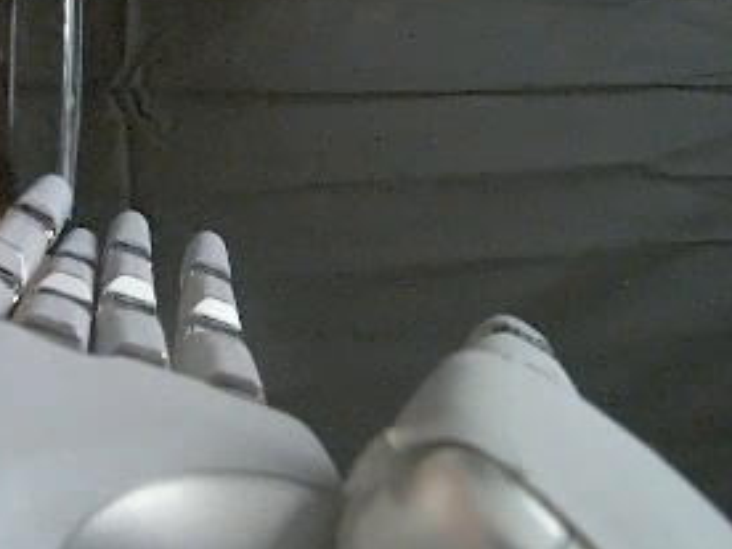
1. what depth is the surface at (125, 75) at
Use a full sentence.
From where the picture was taken, the surface at (125, 75) is about 55.5 cm away.
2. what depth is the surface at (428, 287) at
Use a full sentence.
From where the picture was taken, the surface at (428, 287) is about 66.5 cm away.
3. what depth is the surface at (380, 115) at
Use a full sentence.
From where the picture was taken, the surface at (380, 115) is about 64.9 cm away.
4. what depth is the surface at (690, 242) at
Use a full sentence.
From where the picture was taken, the surface at (690, 242) is about 77.7 cm away.
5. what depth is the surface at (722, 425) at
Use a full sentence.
From where the picture was taken, the surface at (722, 425) is about 78.9 cm away.
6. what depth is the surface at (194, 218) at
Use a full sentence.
From where the picture was taken, the surface at (194, 218) is about 57.6 cm away.
